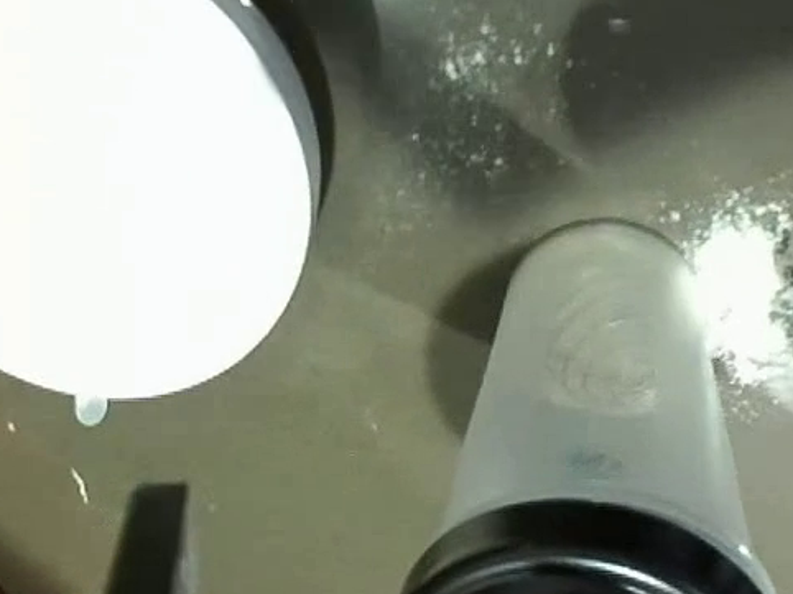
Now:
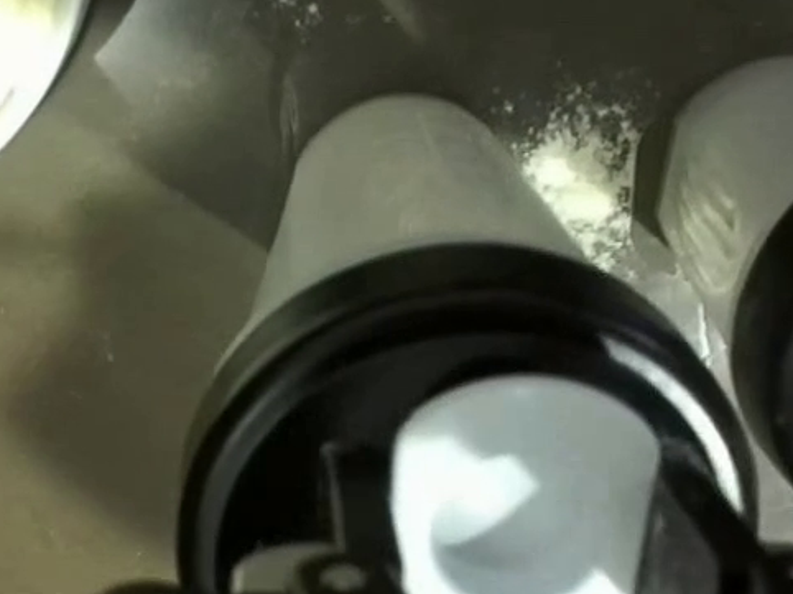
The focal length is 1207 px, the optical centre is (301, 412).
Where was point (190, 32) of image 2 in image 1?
[403, 189]
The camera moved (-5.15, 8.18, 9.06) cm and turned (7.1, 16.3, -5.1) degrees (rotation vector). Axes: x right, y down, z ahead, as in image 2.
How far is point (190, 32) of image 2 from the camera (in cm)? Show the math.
Match in image 1: (403, 189)
Lens distortion: small
Without the rotation = (403, 189) rotated by (-7.1, -16.3, 5.1) degrees = (70, 334)
Parallax in y = 334 - 32 = 302 px
Pixels from centre = 334 - 412 = -78 px
Depth = (focal length * move down - pixels from centre * move ahead) / parallax = (1207 * 8.18 - (-78) * 9.06) / 302 = (9873.26 - (-706.68)) / 302 = 10579.94 / 302 = 35.0 cm
